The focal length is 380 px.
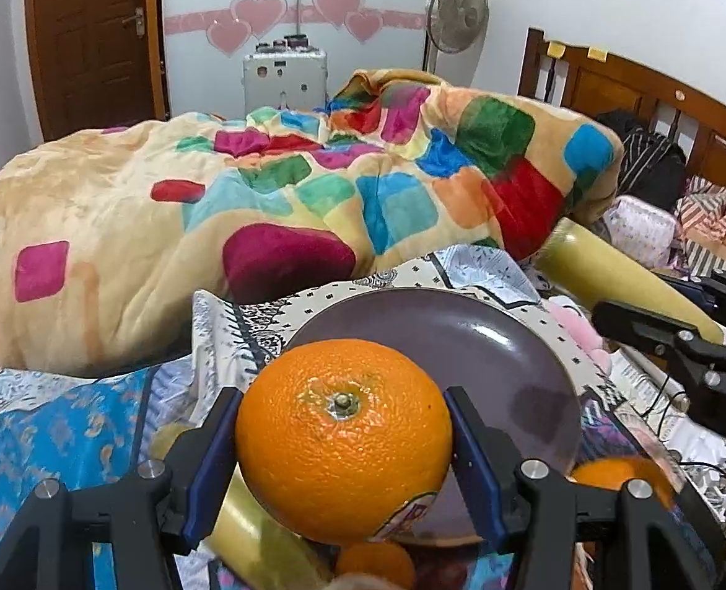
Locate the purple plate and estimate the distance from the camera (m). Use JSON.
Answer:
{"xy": [517, 356], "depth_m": 0.257}

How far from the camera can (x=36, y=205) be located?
40.8cm

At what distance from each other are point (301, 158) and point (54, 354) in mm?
493

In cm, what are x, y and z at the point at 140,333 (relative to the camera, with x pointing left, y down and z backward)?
(24.1, 4.2, -36.1)

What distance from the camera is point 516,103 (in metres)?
0.590

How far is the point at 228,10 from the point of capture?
1.372 meters

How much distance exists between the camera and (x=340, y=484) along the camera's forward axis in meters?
0.078

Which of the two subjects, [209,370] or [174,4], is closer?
[209,370]

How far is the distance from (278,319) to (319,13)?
6.223 feet

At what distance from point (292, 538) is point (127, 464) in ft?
0.369

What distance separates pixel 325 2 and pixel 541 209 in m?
1.718

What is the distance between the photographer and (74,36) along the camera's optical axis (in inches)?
54.68

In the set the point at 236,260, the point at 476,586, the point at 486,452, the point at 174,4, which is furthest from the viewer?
the point at 174,4

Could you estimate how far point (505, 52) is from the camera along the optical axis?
1.432 meters

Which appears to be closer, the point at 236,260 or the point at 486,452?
the point at 486,452

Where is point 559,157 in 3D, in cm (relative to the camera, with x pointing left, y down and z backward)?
(-31.7, -21.9, -52.6)

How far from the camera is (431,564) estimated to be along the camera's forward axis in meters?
0.148

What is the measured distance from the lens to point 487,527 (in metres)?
0.068
